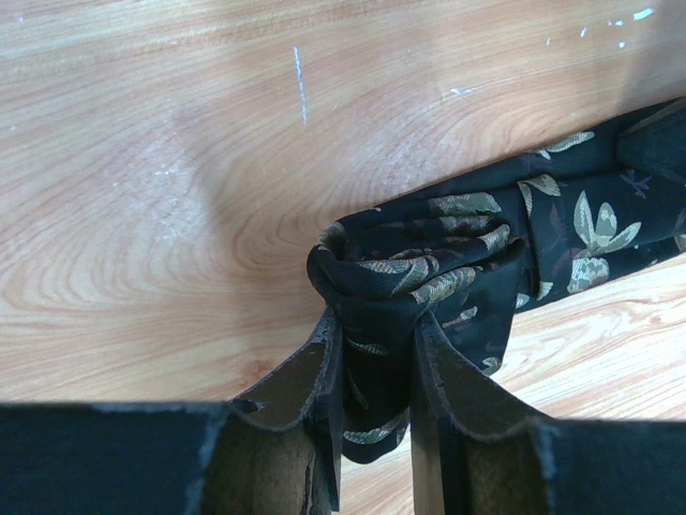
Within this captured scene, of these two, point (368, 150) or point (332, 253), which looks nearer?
point (332, 253)

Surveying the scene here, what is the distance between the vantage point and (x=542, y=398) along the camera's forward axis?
21.3 cm

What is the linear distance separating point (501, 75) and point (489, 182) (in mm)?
38

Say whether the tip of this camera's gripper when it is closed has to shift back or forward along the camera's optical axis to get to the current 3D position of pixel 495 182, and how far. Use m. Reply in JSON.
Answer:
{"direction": "forward", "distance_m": 0.020}

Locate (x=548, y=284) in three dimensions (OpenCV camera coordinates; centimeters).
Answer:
(8.0, 1.1, 17.3)

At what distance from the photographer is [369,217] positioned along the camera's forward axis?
0.159 meters

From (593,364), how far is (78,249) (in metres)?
0.219

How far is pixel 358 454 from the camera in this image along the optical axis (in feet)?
0.443

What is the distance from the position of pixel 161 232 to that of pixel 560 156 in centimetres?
14.6

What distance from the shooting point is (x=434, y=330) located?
118 millimetres

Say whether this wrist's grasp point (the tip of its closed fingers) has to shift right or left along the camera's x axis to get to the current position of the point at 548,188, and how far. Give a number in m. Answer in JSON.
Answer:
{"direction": "right", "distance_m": 0.064}

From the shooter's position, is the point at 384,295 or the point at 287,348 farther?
the point at 287,348

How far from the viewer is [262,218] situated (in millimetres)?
162

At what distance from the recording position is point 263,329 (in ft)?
0.572

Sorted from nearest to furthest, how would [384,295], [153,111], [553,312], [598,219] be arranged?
1. [384,295]
2. [153,111]
3. [598,219]
4. [553,312]

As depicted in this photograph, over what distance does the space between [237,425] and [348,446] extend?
0.103 m

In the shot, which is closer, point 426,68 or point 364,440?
point 364,440

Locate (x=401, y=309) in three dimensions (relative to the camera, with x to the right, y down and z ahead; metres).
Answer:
(0.015, 0.014, 0.120)

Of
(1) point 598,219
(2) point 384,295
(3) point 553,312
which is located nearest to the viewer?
(2) point 384,295

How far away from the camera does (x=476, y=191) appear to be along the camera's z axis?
6.60 inches

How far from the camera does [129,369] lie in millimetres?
170

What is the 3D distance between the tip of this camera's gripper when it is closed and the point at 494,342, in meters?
0.045

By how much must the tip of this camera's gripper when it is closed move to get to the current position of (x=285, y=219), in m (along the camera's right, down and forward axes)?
(-0.032, -0.032, 0.015)

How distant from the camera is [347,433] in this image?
0.431ft

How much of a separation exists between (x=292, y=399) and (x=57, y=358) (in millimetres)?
122

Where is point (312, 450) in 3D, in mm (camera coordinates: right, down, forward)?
(-4, 29, 70)

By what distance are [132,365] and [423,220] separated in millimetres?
114
